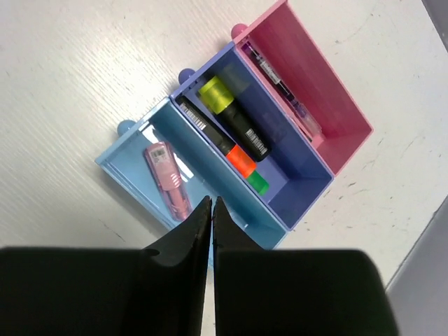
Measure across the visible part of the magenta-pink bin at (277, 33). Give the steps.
Real span ≈ 16.6 cm
Edge pixels: (257, 19), (350, 156)
Span in the image = √((350 - 257)² + (156 - 19)²) = 166 px
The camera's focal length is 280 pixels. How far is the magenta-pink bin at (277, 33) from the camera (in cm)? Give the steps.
Distance = focal length × real span / span in the image = 280 × 16.6 / 166 = 28.0 cm
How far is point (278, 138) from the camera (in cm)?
29.5
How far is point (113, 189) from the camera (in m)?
0.273
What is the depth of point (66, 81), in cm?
25.4
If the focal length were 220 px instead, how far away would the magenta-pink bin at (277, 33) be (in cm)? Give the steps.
Distance = focal length × real span / span in the image = 220 × 16.6 / 166 = 22.0 cm
